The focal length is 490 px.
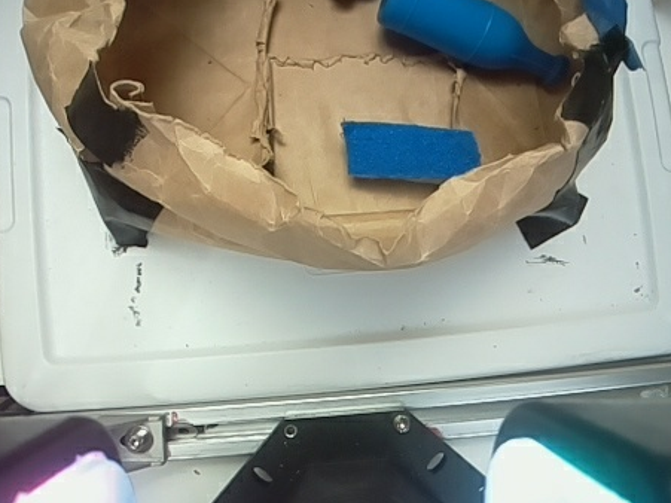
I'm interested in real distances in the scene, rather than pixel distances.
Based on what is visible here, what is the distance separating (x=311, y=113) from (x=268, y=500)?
0.218m

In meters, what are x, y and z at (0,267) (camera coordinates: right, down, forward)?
(-0.202, 0.009, 0.276)

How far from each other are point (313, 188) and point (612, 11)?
16.1 cm

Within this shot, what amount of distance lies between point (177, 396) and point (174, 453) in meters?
0.033

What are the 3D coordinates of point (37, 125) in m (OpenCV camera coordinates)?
(-0.184, -0.079, 0.288)

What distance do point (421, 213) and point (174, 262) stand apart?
0.172 m

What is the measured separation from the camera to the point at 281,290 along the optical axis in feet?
0.930

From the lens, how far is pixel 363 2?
29.9cm

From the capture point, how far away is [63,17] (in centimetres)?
18.5

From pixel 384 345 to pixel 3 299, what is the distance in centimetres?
23.0

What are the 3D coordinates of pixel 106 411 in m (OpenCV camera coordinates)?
(-0.134, 0.094, 0.271)

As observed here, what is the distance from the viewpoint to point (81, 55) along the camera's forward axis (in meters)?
0.167

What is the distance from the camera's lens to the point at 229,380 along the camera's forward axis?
27.6 cm

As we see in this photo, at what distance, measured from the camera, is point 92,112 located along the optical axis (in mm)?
162

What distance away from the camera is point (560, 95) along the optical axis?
29.7 centimetres

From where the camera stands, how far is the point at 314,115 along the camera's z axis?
0.289m

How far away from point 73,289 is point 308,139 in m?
0.165

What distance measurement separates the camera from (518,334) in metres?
0.287
